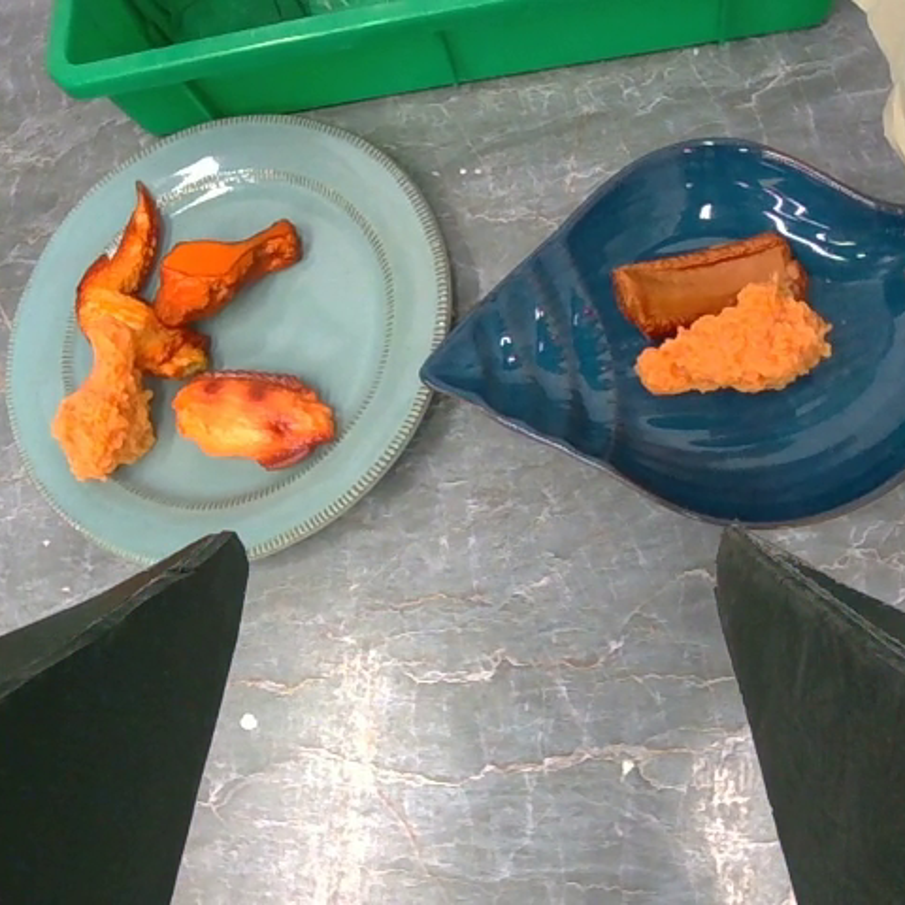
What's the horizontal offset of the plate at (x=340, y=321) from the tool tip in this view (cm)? left 6.4 centimeters
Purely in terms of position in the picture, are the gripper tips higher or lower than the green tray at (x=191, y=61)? lower
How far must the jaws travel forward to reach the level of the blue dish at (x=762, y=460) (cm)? 11.3 centimeters
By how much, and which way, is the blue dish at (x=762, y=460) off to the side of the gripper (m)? right 0.108 meters
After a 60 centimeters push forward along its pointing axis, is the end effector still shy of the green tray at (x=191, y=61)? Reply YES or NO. NO
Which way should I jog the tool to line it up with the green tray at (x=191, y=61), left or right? left
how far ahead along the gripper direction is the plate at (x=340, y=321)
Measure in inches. 7.9 inches
